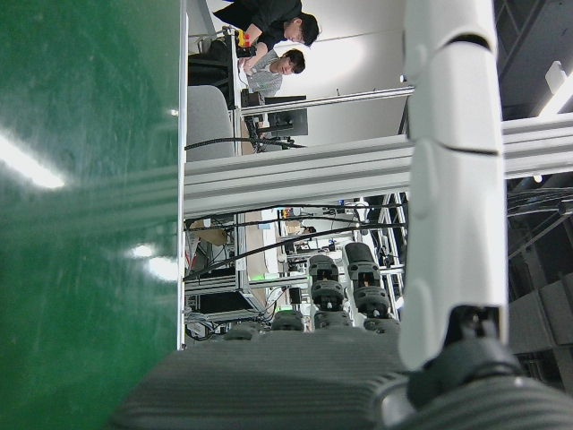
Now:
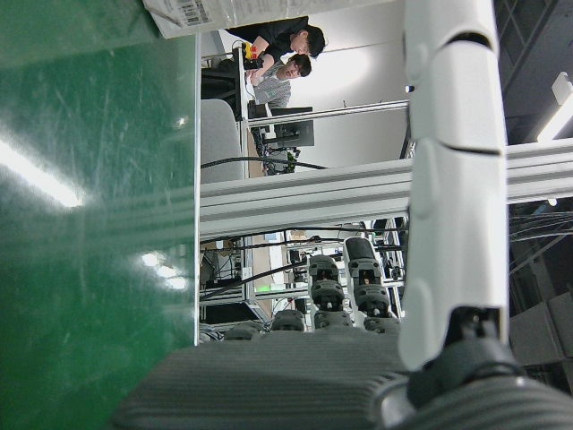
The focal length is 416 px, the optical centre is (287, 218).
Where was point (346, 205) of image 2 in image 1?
[339, 182]
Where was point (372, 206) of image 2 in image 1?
[366, 182]
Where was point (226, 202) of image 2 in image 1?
[216, 179]
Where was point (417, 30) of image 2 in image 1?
on the gripper
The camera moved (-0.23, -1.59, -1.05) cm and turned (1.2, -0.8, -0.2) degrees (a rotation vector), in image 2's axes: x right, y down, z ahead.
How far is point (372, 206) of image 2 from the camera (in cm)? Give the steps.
In image 1: (366, 182)
Lens distortion: small
Corrected for the turn = (366, 182) rotated by (-1.2, 0.8, 0.2) degrees = (372, 191)
Shift in y = 191 - 206 = -15 px
Pixels from centre = 191 - 218 = -27 px
Depth = (focal length * move down - pixels from centre * move ahead) / shift = (416 * (-1.59) - (-27) * (-1.05)) / (-15) = (-661.44 - 28.35) / (-15) = -689.79 / (-15) = 46.0 cm
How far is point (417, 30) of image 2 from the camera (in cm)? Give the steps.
In image 1: it moves with the camera, so can't triangulate
Depth by eye ≈ 8.1 cm
